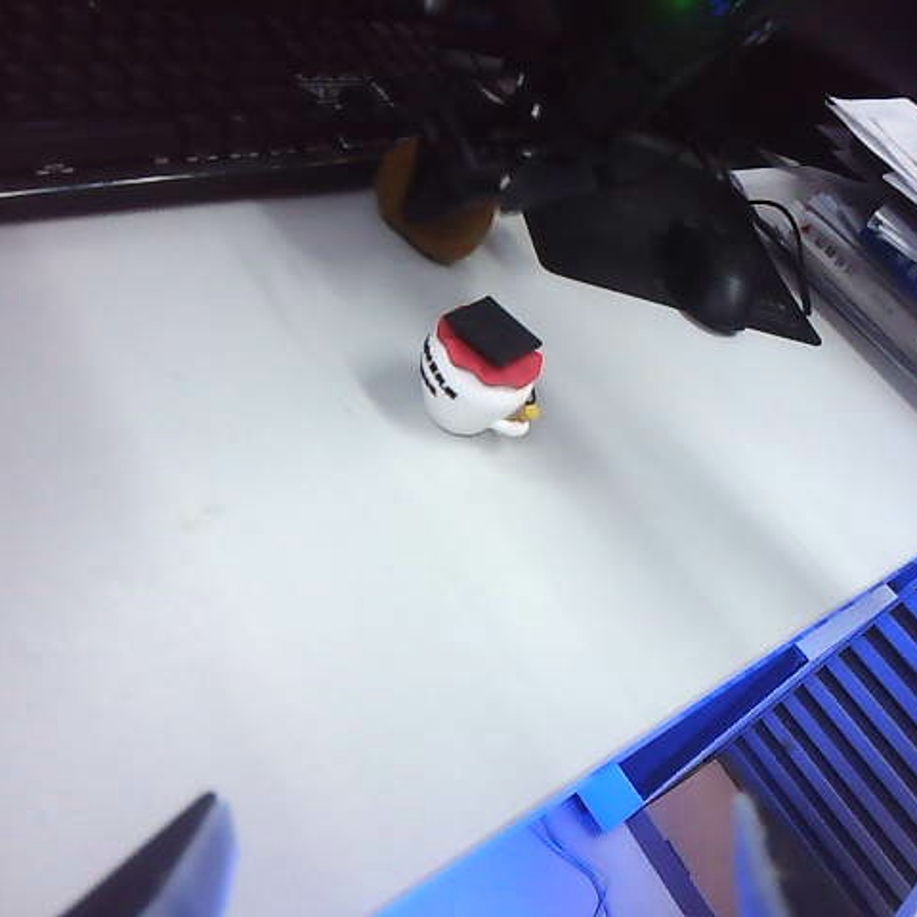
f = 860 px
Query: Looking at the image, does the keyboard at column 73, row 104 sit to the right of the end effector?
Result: No
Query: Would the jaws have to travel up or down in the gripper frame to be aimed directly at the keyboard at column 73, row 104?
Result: Up
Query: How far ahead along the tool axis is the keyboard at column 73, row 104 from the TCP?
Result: 34.5 centimeters
